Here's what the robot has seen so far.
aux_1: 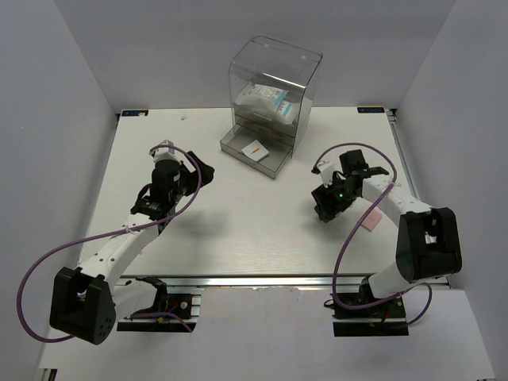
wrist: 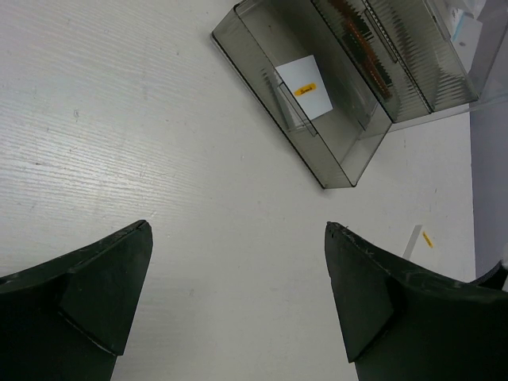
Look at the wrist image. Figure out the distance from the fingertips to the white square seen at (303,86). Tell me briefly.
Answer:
Looks like 29.2 cm.
